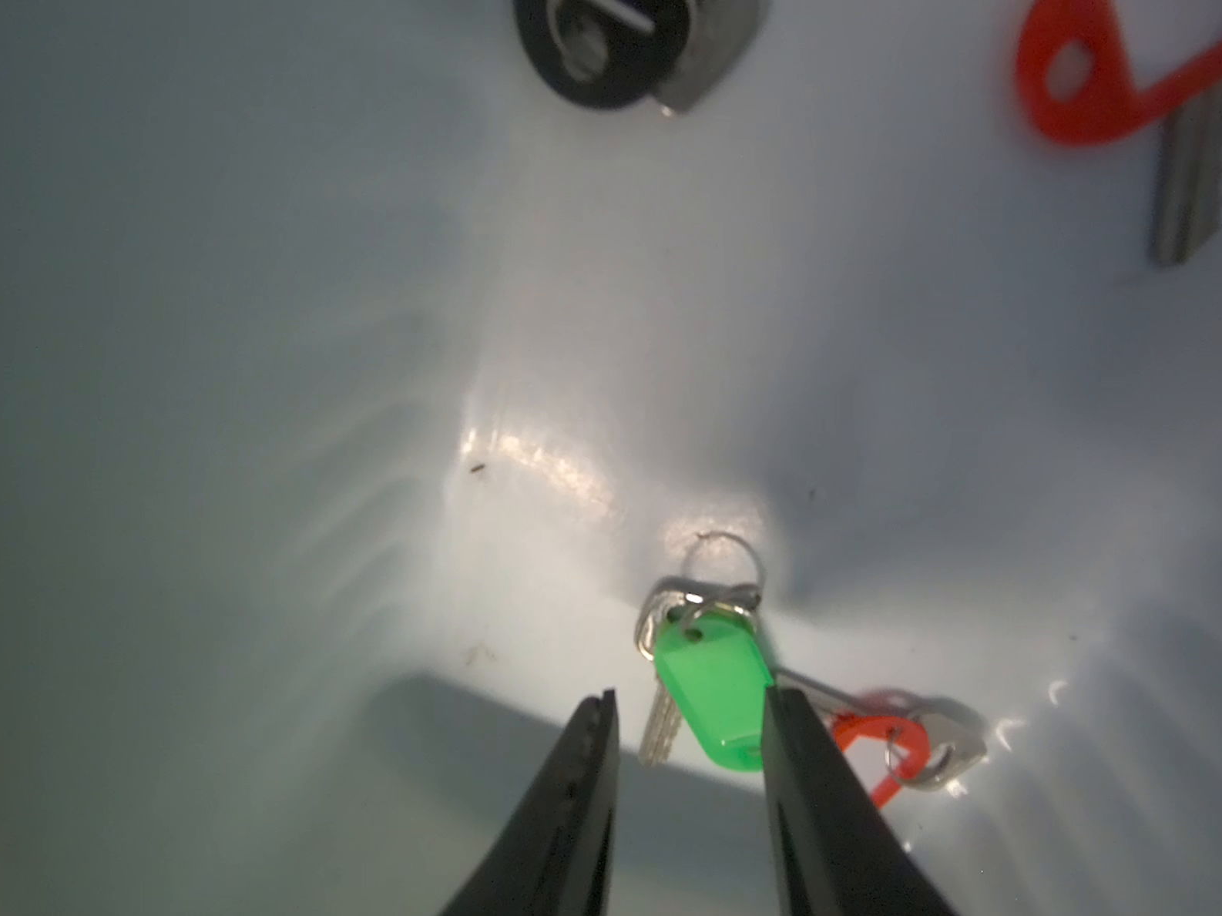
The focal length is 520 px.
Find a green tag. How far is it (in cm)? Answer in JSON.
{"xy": [710, 662], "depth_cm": 10.4}
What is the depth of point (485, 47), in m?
0.07
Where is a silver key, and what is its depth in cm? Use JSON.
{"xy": [1198, 126], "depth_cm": 7.0}
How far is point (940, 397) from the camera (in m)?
0.09
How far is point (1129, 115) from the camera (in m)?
0.07
